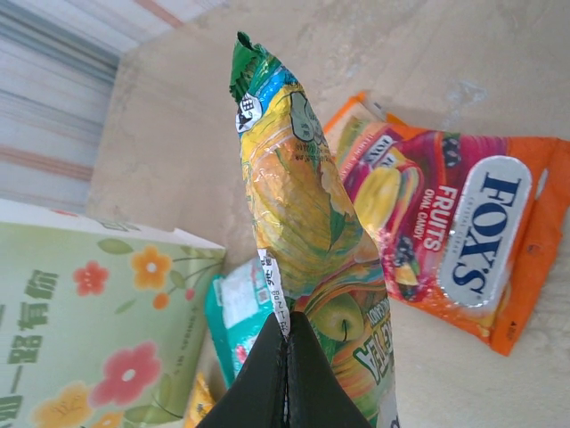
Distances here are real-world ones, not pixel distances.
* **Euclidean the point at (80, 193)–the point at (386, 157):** 76.4cm.
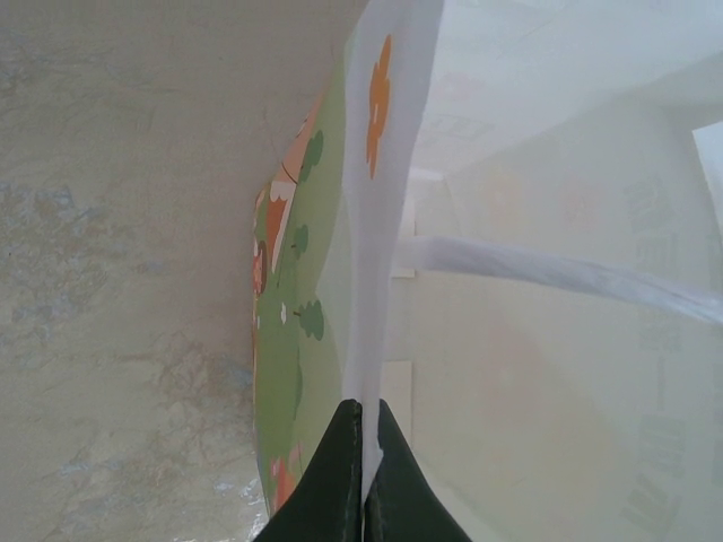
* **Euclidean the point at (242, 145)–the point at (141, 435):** 21.9cm.
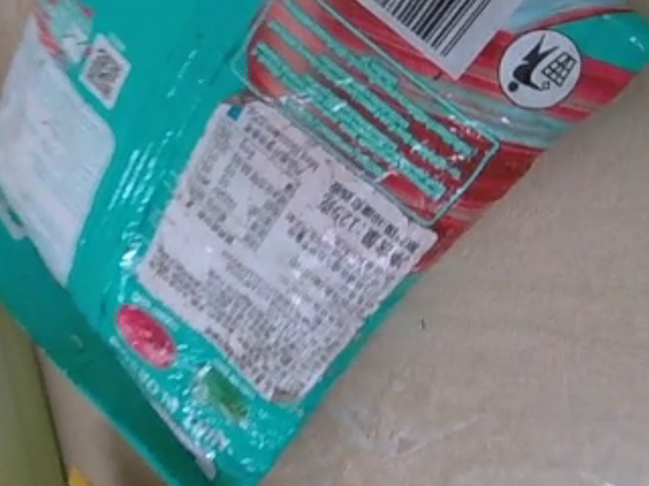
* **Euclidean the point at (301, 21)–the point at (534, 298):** 6.9cm.
